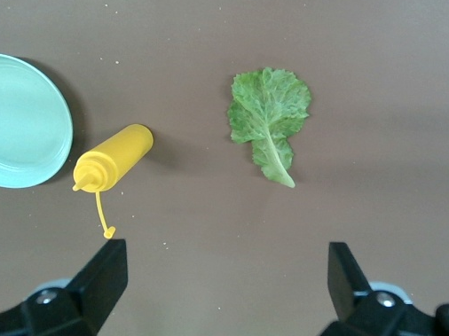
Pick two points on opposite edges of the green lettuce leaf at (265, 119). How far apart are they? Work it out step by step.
Actual span ≈ 13.6 cm
Edges: (257, 163), (276, 69)
Span in the image = √((276 - 257)² + (163 - 69)²) = 96 px
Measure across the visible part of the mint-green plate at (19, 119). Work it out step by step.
Actual span ≈ 19.3 cm
Edges: (19, 59), (19, 187)
Span in the image = 187 - 59 = 128 px
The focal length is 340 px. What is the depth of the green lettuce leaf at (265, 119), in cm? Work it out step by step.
Depth = focal length × actual span / span in the image = 340 × 13.6 / 96 = 48.2 cm
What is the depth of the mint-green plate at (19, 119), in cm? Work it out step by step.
Depth = focal length × actual span / span in the image = 340 × 19.3 / 128 = 51.3 cm
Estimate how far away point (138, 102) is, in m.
0.500
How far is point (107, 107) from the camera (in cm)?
50.3
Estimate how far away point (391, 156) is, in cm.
50.9
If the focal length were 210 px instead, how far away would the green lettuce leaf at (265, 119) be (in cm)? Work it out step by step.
Depth = focal length × actual span / span in the image = 210 × 13.6 / 96 = 29.8 cm
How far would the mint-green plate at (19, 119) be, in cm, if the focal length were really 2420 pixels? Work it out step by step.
Depth = focal length × actual span / span in the image = 2420 × 19.3 / 128 = 364.9 cm
